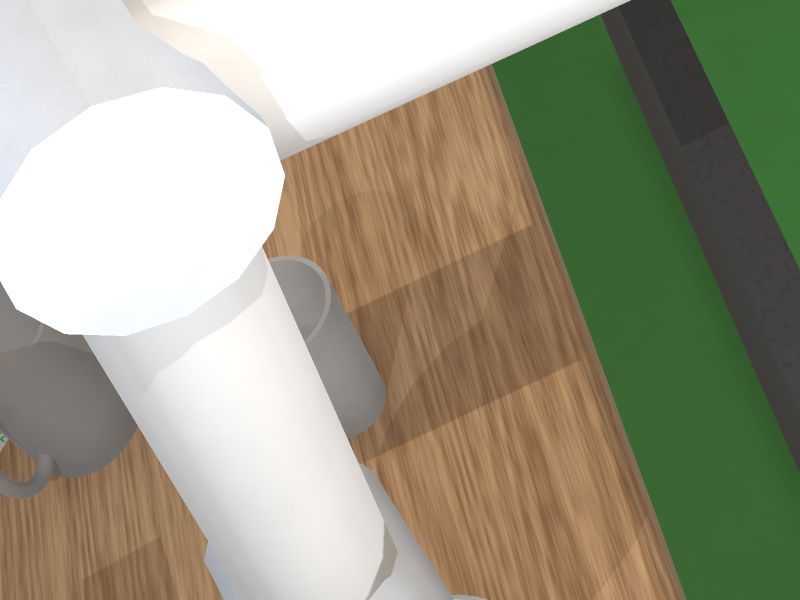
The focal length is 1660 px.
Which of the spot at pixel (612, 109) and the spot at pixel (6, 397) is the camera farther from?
the spot at pixel (612, 109)
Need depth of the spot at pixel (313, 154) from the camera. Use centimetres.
108.6 cm
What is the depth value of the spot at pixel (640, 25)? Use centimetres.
67.3 cm
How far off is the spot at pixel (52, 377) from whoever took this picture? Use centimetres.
94.8 cm
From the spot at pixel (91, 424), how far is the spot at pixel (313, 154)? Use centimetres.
23.3 cm
